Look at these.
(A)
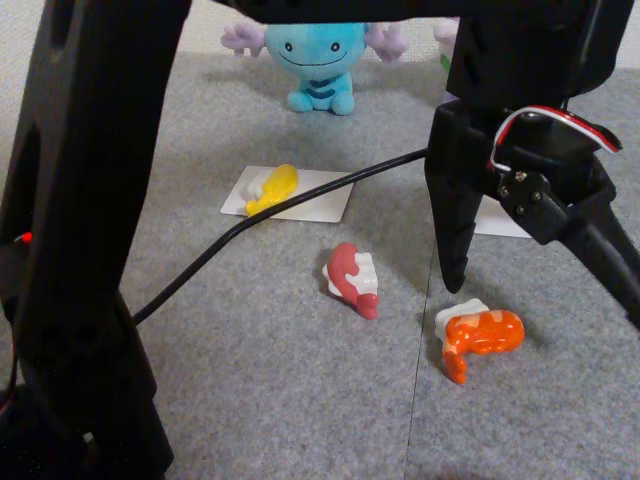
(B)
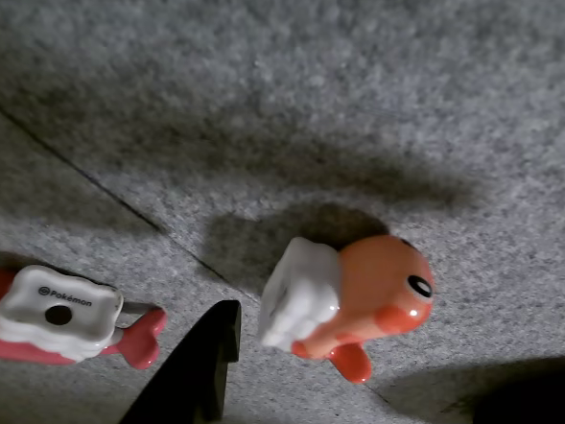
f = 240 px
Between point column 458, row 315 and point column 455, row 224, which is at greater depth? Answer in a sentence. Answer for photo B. Comparing how far point column 458, row 315 and point column 455, row 224 are from the camera, the farther is point column 458, row 315.
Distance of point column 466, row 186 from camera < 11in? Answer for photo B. yes
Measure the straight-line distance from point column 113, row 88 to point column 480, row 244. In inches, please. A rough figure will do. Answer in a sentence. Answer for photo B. From point column 113, row 88 to point column 480, row 244 it is 8in.
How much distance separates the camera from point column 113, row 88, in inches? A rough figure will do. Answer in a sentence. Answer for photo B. Seen from the camera, point column 113, row 88 lies at a depth of 4in.
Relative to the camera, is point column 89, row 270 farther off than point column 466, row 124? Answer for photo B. yes
